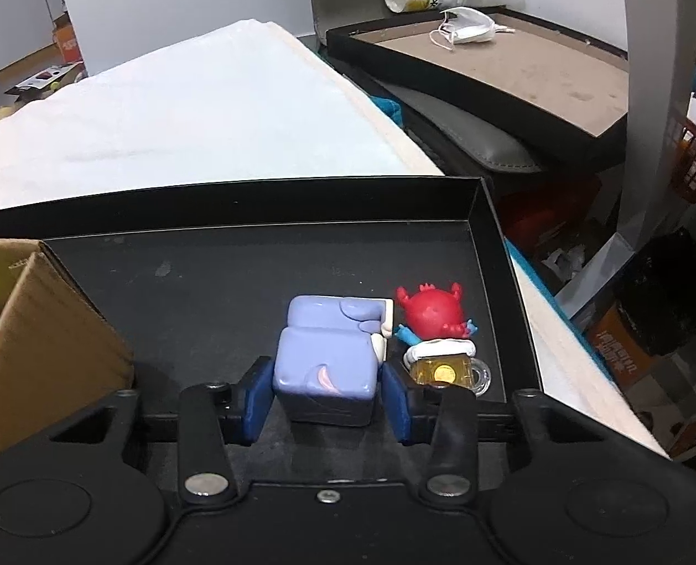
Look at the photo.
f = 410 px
<question>Find the face mask and give the pixel.</question>
<answer>(467, 27)</answer>
<question>Camera distance of the yellow mug? [cm] Just the number.</question>
<answer>18.0</answer>
<question>Which one is closer to the lens, the spot at pixel (36, 30) or the lavender block toy, in this image?</question>
<answer>lavender block toy</answer>
<question>Give a pixel on a black tray, and its distance along the optical axis in cm.</question>
<answer>(218, 289), 23.0 centimeters</answer>
